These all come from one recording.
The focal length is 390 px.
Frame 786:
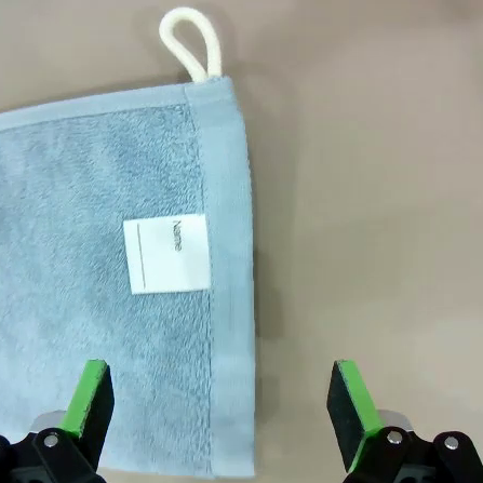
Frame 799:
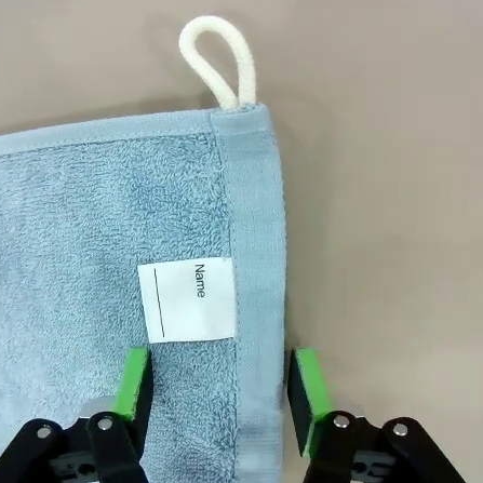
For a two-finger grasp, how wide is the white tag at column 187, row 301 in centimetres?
About 3.4 centimeters, judging by the image.
